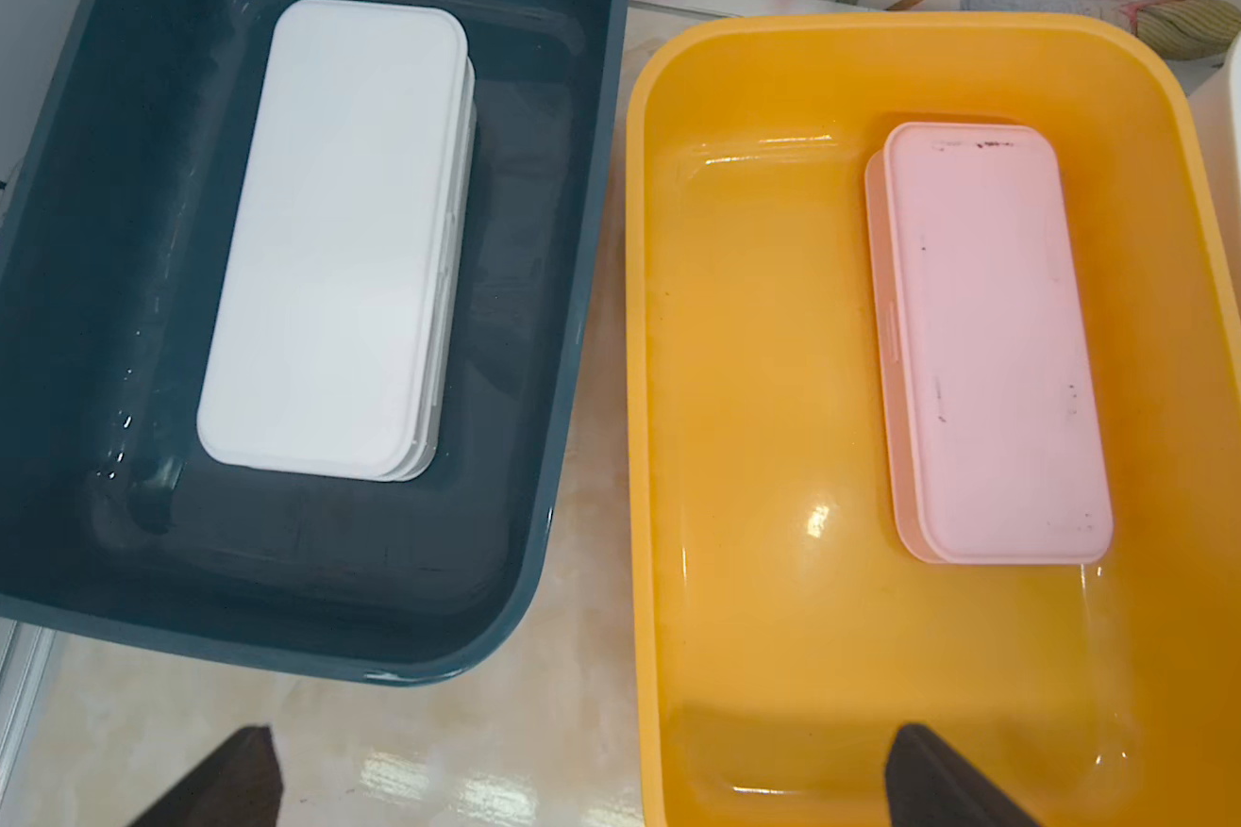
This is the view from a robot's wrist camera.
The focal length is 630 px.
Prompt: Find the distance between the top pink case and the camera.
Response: Around 28.2 cm

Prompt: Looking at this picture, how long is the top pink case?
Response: Around 19.9 cm

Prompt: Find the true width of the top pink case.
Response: Around 9.1 cm

